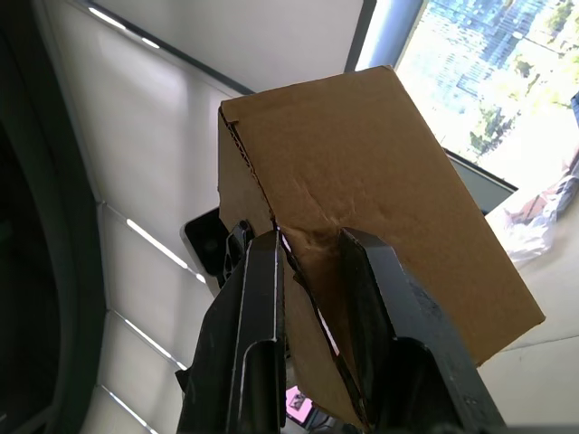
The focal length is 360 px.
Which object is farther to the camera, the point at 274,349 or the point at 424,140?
the point at 424,140

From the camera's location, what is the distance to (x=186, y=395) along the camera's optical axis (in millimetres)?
59

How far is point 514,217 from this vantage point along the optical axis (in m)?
0.545

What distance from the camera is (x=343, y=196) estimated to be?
11.2cm

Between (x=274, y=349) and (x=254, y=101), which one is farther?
(x=254, y=101)

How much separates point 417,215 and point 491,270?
0.028 m

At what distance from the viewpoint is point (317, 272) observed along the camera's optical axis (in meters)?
0.097

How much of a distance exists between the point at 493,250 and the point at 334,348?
0.064 metres

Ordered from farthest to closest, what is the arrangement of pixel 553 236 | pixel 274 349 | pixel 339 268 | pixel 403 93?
pixel 553 236
pixel 403 93
pixel 339 268
pixel 274 349

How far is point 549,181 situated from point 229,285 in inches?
22.72

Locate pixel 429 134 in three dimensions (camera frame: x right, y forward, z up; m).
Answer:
(0.051, 0.130, 0.032)

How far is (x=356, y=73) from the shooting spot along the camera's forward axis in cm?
13.1

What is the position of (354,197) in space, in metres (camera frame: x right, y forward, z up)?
(0.020, 0.112, 0.007)

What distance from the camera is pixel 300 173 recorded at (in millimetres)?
112

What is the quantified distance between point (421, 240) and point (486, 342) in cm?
3.5

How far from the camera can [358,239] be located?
0.086 meters

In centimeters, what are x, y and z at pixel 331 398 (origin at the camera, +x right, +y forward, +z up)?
(1.3, 10.9, -5.5)

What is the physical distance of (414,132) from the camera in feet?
0.423

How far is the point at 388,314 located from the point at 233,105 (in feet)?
0.264

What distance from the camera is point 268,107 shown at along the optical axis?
116mm

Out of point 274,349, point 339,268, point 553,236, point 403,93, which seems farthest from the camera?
point 553,236

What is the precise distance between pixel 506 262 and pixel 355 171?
0.057 m
